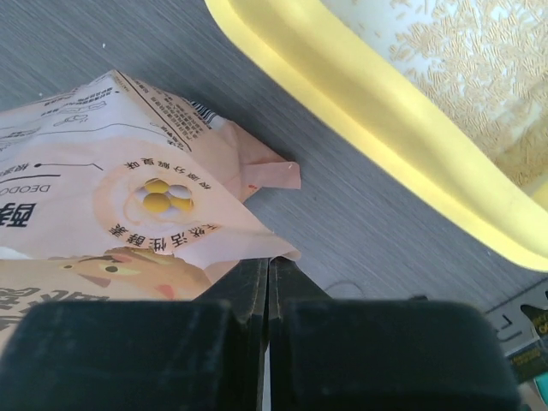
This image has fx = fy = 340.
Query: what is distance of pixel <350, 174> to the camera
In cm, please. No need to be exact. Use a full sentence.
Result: Pixel <350, 174> appears at a camera distance of 31 centimeters.
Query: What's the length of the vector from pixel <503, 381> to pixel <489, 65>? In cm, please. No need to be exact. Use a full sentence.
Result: A straight line from pixel <503, 381> to pixel <489, 65> would be 32 centimeters long.
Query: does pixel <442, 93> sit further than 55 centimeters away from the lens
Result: No.
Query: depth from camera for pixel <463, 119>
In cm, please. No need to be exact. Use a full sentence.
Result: The depth of pixel <463, 119> is 29 centimeters.
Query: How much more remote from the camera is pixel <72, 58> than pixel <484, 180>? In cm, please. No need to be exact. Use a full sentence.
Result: The depth gap between pixel <484, 180> and the farther pixel <72, 58> is 10 centimeters.
